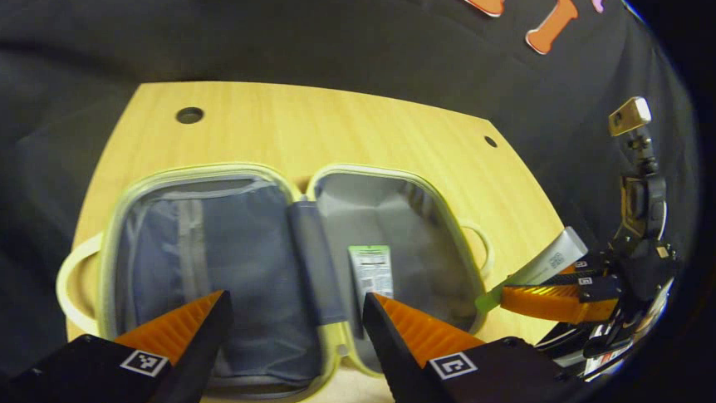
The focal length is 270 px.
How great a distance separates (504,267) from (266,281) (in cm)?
47.8

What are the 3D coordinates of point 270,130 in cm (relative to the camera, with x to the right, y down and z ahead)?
(-16.8, -16.0, 48.1)

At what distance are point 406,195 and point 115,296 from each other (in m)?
0.45

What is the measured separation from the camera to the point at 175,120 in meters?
0.41

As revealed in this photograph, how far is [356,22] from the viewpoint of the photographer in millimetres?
428

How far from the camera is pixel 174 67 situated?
0.41 m

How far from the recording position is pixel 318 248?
0.29 meters

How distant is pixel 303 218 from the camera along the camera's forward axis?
30.6 centimetres

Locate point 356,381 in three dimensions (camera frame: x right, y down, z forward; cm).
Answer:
(1.5, 25.1, 25.8)

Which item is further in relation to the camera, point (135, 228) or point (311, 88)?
point (311, 88)

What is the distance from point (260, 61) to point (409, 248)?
1.733 feet

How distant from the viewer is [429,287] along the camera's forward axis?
1.275 feet

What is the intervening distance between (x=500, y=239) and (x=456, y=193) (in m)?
0.16

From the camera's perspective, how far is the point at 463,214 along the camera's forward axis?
539 mm

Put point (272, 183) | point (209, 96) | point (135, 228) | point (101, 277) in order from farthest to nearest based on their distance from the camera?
point (209, 96)
point (272, 183)
point (135, 228)
point (101, 277)

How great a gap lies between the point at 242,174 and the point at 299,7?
0.40 metres

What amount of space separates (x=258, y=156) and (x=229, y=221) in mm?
178

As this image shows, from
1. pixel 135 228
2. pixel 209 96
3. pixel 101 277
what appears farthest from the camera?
pixel 209 96

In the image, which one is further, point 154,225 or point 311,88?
point 311,88

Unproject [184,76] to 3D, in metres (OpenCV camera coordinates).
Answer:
(-0.378, -0.327, 0.444)

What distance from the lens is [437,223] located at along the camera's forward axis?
0.43 meters

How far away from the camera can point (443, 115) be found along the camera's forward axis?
2.675 feet

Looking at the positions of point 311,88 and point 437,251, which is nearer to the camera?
point 437,251
